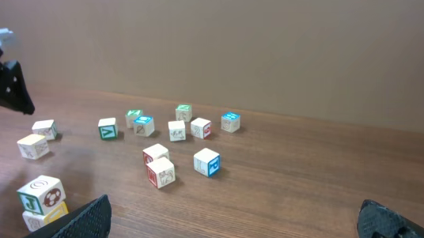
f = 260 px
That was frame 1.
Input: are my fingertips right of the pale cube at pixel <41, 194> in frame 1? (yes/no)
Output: Yes
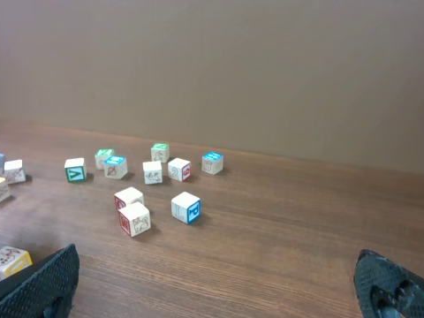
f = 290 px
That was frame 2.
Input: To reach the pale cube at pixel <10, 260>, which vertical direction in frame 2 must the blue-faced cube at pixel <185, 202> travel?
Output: Down
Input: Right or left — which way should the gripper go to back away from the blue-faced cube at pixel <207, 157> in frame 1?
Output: Right
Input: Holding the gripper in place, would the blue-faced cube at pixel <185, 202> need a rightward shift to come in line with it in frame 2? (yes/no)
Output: Yes
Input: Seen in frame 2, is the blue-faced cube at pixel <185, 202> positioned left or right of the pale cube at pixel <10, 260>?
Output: Right
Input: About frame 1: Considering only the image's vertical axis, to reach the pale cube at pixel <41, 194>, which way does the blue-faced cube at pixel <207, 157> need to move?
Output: Down
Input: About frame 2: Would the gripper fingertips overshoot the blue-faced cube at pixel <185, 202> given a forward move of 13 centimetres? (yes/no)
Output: No
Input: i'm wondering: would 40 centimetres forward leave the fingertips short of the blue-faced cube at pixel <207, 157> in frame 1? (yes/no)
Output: No
